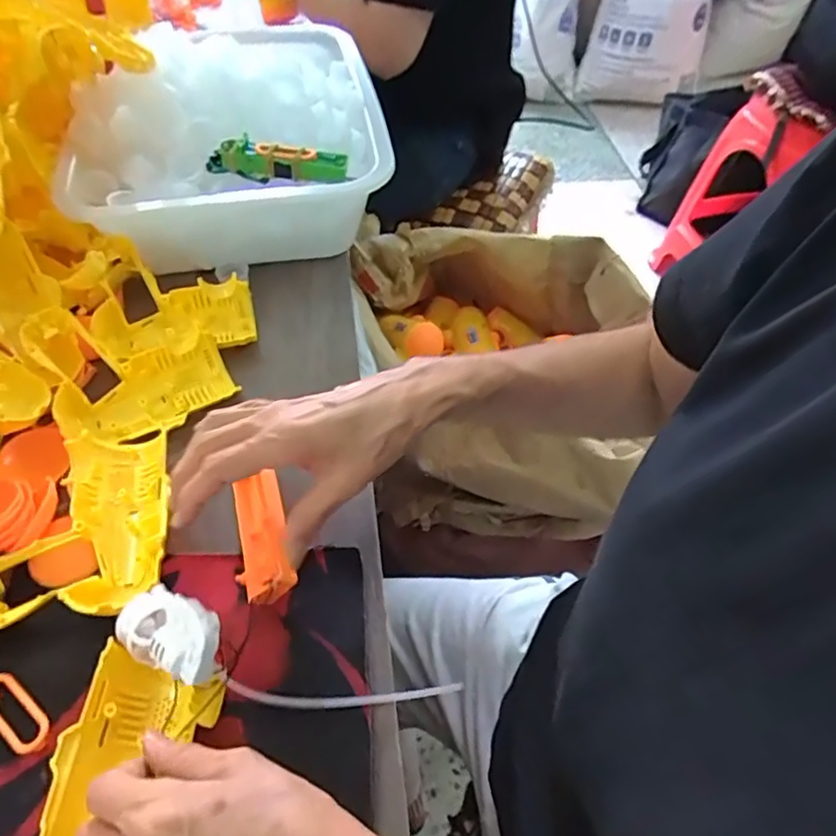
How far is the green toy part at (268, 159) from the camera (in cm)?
54.9
